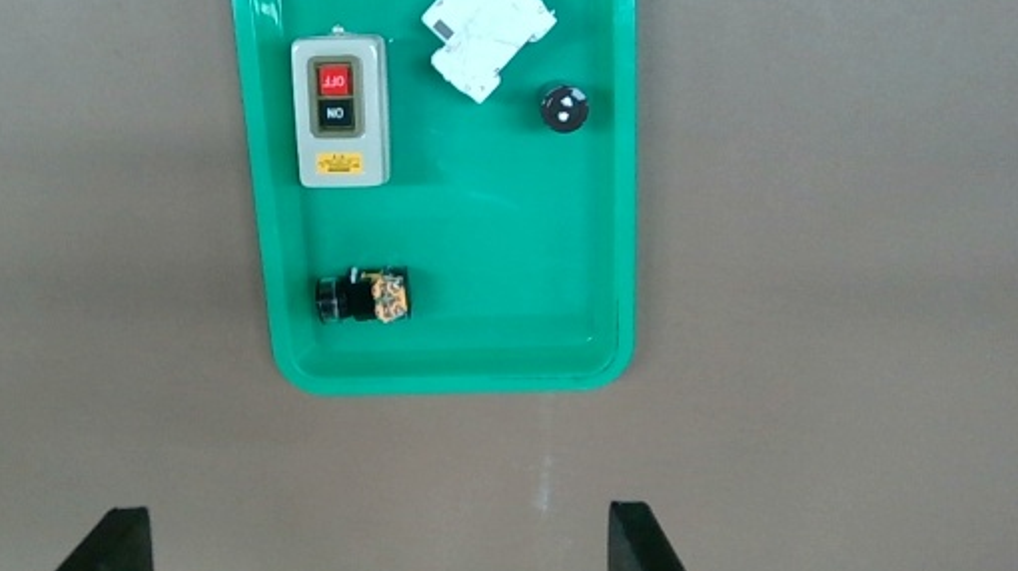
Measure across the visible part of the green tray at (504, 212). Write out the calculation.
Physical span ≈ 26.1 cm
Opposite edges: (252, 167), (635, 143)
Span in the image = √((635 - 252)² + (167 - 143)²) = 384 px
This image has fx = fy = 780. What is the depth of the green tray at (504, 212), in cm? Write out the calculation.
Distance from the camera = focal length × physical span / span in the image = 780 × 26.1 / 384 = 53.0 cm
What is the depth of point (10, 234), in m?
0.59
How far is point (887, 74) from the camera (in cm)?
51.9
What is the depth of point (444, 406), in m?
0.61
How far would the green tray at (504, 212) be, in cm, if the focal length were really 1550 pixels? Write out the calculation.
Distance from the camera = focal length × physical span / span in the image = 1550 × 26.1 / 384 = 105.4 cm
